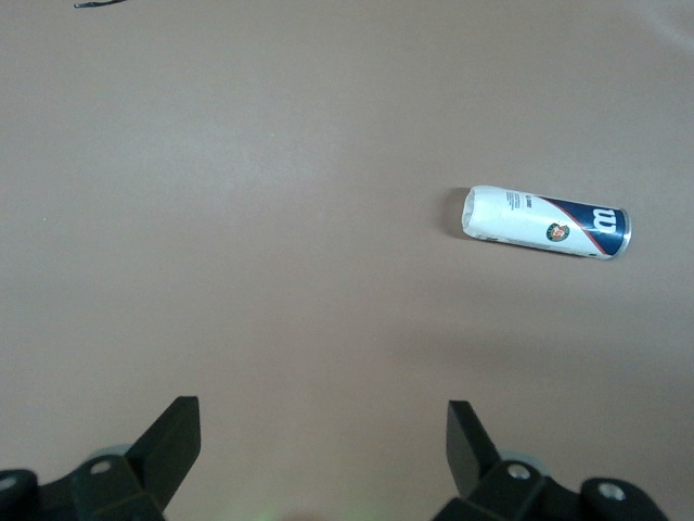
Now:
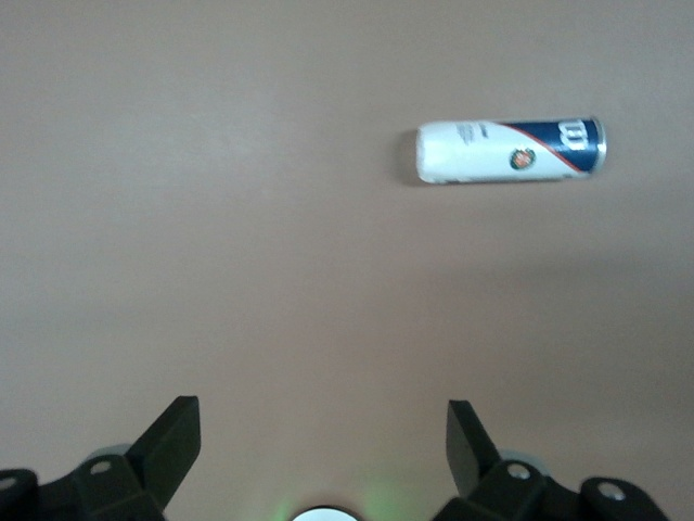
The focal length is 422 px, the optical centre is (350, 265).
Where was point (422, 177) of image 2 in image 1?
[465, 230]
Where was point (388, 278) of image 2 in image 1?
[414, 315]
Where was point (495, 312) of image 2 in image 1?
[504, 365]
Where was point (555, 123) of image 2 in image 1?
[591, 207]
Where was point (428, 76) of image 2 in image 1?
[485, 145]
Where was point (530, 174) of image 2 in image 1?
[561, 246]
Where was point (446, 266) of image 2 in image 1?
[468, 314]
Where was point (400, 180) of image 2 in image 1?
[444, 229]
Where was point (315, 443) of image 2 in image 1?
[310, 461]
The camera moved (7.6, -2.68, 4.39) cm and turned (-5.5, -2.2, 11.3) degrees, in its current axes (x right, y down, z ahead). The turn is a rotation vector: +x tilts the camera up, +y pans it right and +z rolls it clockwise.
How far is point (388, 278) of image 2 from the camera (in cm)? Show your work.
In image 1: (414, 315)
Lens distortion: small
Corrected for the turn = (414, 315) rotated by (5.5, 2.2, -11.3) degrees = (435, 260)
Shift in x = 435 - 388 = 47 px
Pixels from centre = 435 - 350 = 85 px
Depth = (focal length * move right - pixels from centre * move ahead) / shift = (422 * 7.6 - 85 * 4.39) / 47 = (3207.2 - 373.15) / 47 = 2834.05 / 47 = 60.3 cm
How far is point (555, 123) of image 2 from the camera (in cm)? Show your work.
In image 1: (591, 207)
Lens distortion: small
Corrected for the turn = (591, 207) rotated by (5.5, 2.2, -11.3) degrees = (598, 113)
Shift in x = 598 - 555 = 43 px
Pixels from centre = 598 - 350 = 248 px
Depth = (focal length * move right - pixels from centre * move ahead) / shift = (422 * 7.6 - 248 * 4.39) / 43 = (3207.2 - 1088.72) / 43 = 2118.48 / 43 = 49.3 cm
